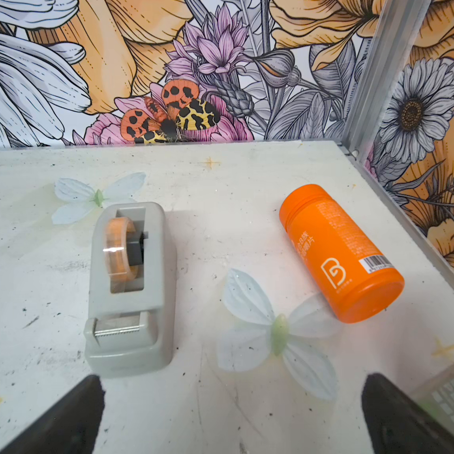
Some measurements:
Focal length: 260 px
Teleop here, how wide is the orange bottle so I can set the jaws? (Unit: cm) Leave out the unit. 4.9
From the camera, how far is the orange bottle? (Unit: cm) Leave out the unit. 18.1
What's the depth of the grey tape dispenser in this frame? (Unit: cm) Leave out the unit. 18.9
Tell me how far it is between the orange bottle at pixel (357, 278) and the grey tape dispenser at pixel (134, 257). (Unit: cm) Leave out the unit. 15.6
